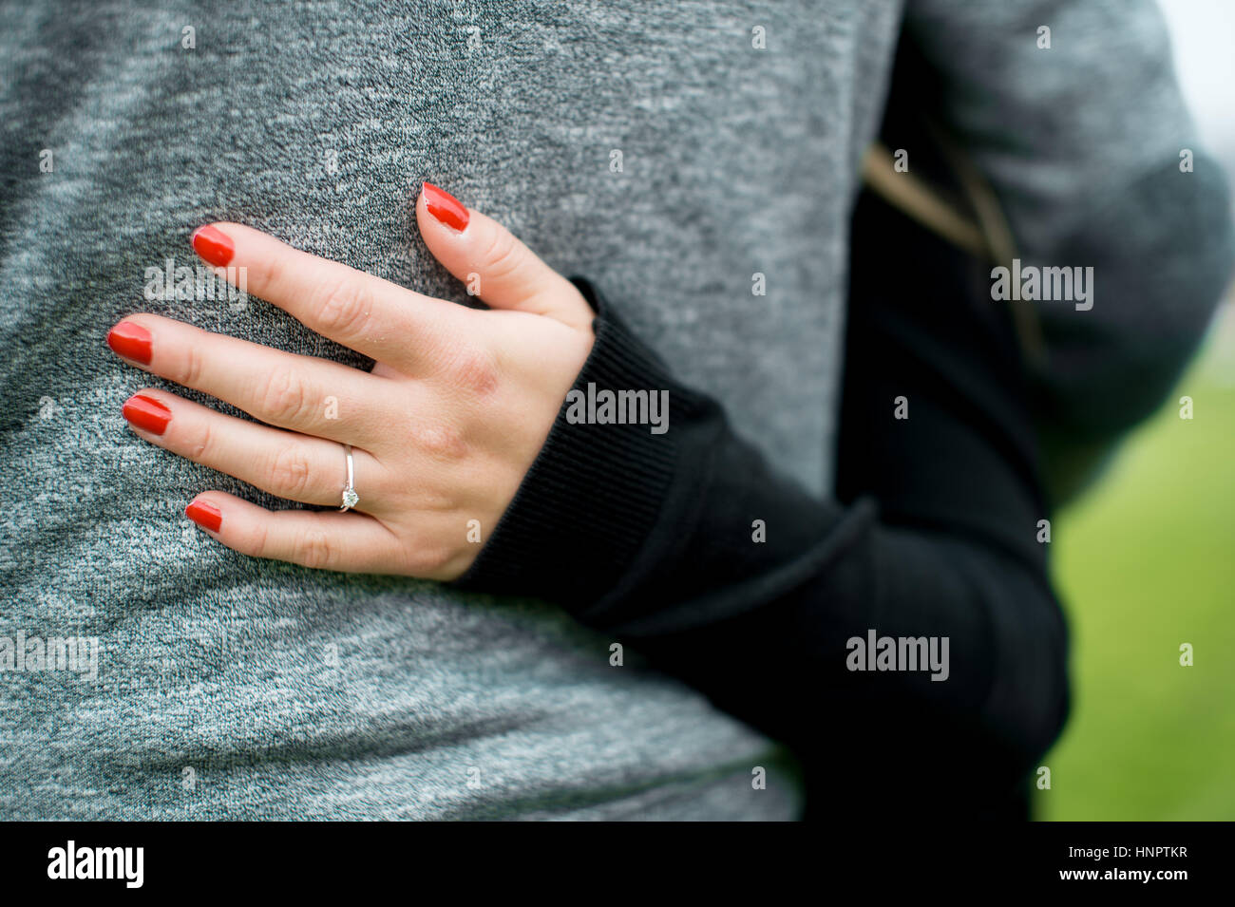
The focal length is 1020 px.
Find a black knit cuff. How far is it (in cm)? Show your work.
Location: (589, 482)
Opposite edges: (538, 596), (649, 349)
Span in the image = √((649 - 538)² + (596 - 349)²) = 271 px
Physical span ≈ 10.1 cm
Depth = focal length · physical span / span in the image = 1020 · 10.1 / 271 = 38.0 cm
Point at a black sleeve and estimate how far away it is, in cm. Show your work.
Location: (810, 557)
Opposite edges: (539, 462), (1062, 635)
Span in the image = √((1062 - 539)² + (635 - 462)²) = 551 px
Physical span ≈ 23.8 cm
Depth = focal length · physical span / span in the image = 1020 · 23.8 / 551 = 44.1 cm
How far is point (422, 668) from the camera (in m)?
0.378
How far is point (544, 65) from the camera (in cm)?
36.4
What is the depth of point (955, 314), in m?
0.561
